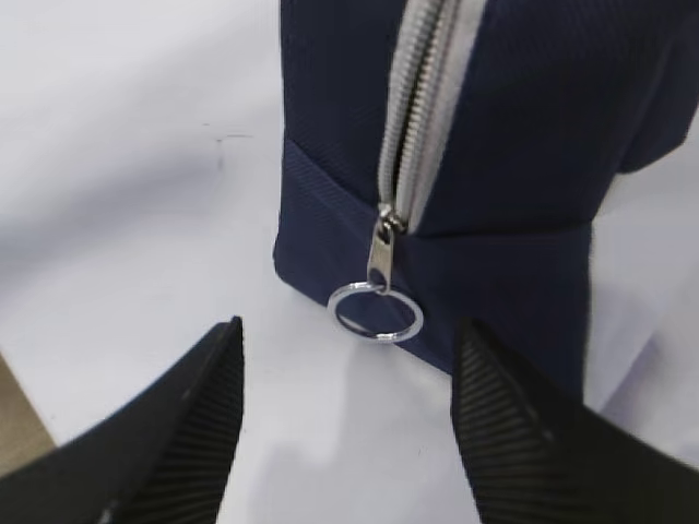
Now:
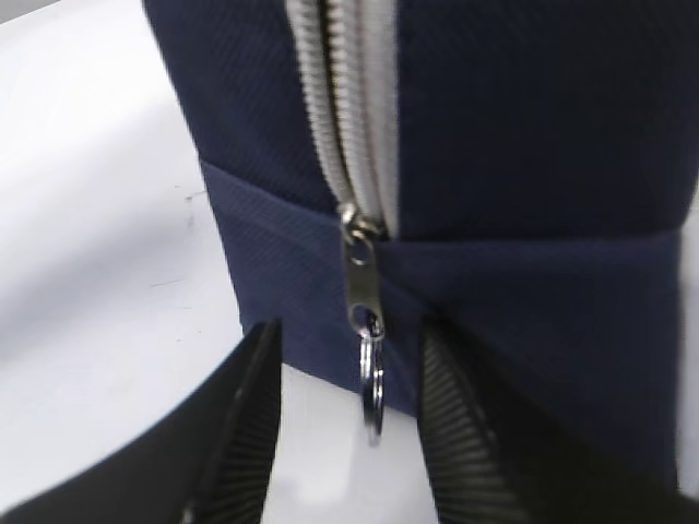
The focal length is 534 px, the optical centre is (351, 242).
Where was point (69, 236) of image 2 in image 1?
[109, 156]
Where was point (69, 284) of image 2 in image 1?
[111, 200]
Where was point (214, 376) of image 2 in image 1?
on the gripper
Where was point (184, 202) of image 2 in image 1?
[214, 143]
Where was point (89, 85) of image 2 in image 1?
[121, 9]
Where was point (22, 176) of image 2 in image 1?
[60, 91]
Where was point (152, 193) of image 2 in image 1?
[185, 129]
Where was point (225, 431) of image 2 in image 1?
on the gripper
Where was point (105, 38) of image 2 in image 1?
out of view
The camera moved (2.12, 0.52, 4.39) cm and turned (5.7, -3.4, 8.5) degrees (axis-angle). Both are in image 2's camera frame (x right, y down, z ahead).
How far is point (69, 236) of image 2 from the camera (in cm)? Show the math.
In image 1: (109, 156)
Lens distortion: small
Corrected for the turn = (109, 156) rotated by (-5.7, 3.4, -8.5) degrees = (142, 244)
Disparity in x = 142 - 69 = 73 px
Pixels from centre = 142 - 351 = -209 px
Depth = (focal length · move right - pixels from centre · move ahead) / disparity = (534 · 2.12 - (-209) · 4.39) / 73 = (1132.08 - (-917.51)) / 73 = 2049.59 / 73 = 28.1 cm
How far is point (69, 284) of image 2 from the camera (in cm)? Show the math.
In image 1: (111, 200)
Lens distortion: small
Corrected for the turn = (111, 200) rotated by (-5.7, 3.4, -8.5) degrees = (148, 286)
Disparity in x = 148 - 69 = 79 px
Pixels from centre = 148 - 351 = -203 px
Depth = (focal length · move right - pixels from centre · move ahead) / disparity = (534 · 2.12 - (-203) · 4.39) / 79 = (1132.08 - (-891.17)) / 79 = 2023.25 / 79 = 25.6 cm
